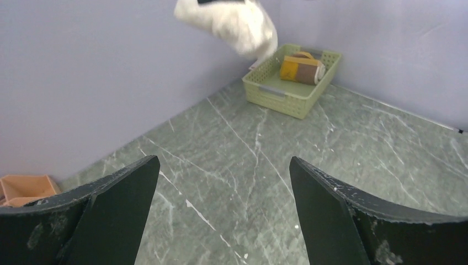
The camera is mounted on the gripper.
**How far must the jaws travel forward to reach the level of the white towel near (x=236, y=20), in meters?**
About 0.276 m.

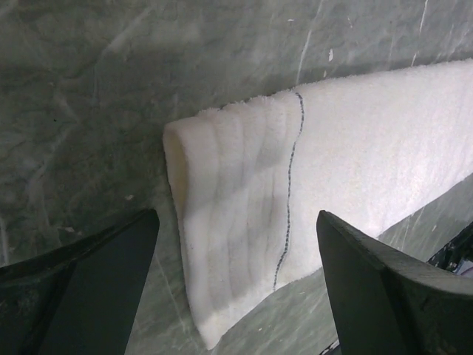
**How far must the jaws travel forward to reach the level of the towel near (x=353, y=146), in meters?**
About 0.079 m.

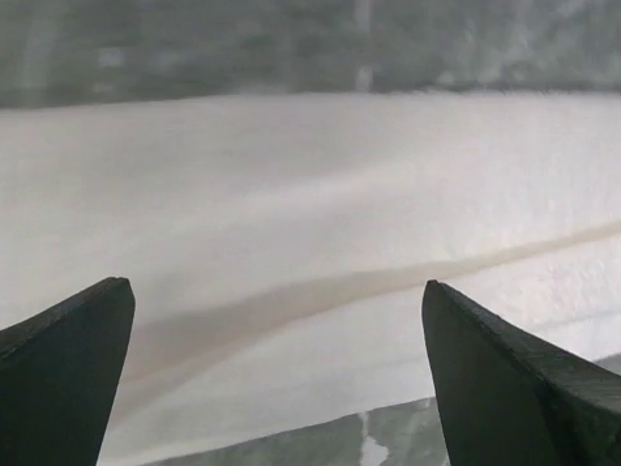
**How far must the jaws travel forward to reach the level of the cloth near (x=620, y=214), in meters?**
About 0.114 m.

